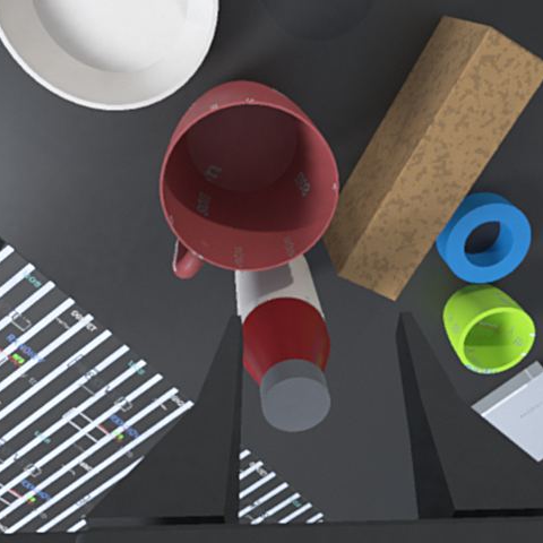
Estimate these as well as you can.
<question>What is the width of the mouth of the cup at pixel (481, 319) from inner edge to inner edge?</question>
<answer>approx. 44 mm</answer>
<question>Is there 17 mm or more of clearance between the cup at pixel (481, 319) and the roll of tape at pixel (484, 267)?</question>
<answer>no</answer>
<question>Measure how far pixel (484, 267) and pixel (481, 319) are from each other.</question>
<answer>approx. 51 mm</answer>
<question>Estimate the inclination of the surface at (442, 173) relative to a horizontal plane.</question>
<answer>approx. 0 deg</answer>
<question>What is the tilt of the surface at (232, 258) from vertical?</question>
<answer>approx. 1 deg</answer>
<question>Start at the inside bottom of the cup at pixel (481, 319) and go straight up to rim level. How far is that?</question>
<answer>approx. 32 mm</answer>
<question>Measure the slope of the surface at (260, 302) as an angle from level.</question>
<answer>approx. 90 deg</answer>
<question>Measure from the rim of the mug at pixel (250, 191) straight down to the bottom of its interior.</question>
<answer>approx. 88 mm</answer>
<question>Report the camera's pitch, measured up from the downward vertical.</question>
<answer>approx. 28 deg</answer>
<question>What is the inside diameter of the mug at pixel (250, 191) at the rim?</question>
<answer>approx. 77 mm</answer>
